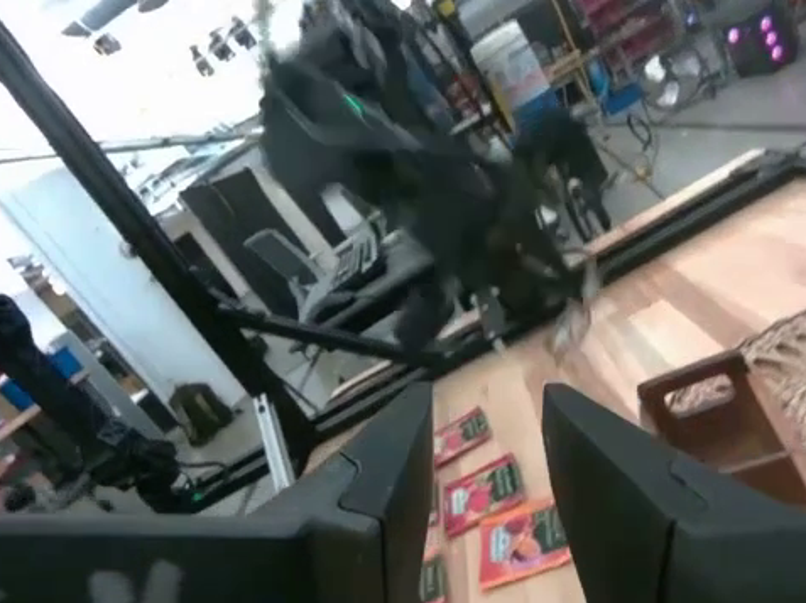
**Question:** How far above or below the gripper's pointing line does the red strawberry sachet at (485, 492) sit in the in-hand camera (meters)? Roughly is fine.
**Answer:** down: 0.26

**Question:** What is the projected distance from the fingertips to the red strawberry sachet at (485, 492) along the approach direction (meters)? Roughly is fine. Digits only.
**Answer:** 0.29

